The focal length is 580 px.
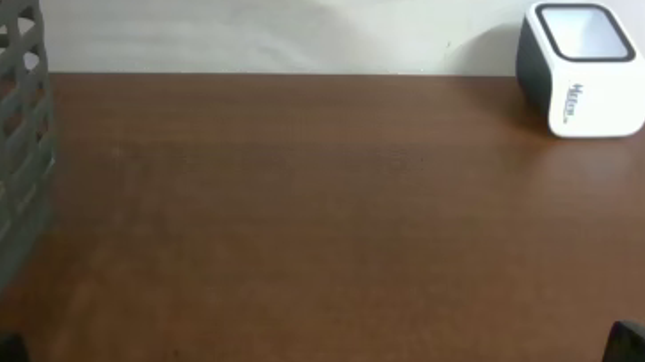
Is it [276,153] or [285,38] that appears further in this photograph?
[285,38]

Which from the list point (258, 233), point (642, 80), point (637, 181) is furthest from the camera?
point (642, 80)

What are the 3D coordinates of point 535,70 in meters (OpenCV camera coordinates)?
(0.198, -0.103, 0.531)

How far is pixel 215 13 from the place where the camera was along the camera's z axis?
58.7cm

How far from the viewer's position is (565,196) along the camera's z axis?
433 millimetres

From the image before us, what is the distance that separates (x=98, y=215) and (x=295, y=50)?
0.292 meters

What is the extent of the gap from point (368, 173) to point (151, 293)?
19.1cm

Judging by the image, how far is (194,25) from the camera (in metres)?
0.593

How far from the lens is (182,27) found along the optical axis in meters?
0.594

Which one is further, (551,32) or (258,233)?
(551,32)

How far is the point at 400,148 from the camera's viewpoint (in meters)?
0.488

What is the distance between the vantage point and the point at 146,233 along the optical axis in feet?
1.276

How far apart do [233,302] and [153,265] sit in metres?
0.062

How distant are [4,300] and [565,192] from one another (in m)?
0.388

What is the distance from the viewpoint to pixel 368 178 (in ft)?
1.478

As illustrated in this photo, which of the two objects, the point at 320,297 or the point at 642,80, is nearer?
the point at 320,297

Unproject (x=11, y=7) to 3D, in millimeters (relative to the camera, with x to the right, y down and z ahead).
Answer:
(-165, -92, 300)

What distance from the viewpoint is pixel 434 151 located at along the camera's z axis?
48.6 centimetres

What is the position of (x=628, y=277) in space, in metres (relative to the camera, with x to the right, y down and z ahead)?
(0.190, 0.060, 0.360)

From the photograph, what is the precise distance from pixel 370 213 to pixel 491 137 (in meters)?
0.162

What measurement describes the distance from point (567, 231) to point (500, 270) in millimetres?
70

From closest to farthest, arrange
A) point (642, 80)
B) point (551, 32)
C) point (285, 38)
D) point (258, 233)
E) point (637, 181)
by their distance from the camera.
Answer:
1. point (258, 233)
2. point (637, 181)
3. point (642, 80)
4. point (551, 32)
5. point (285, 38)

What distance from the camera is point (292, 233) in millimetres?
392
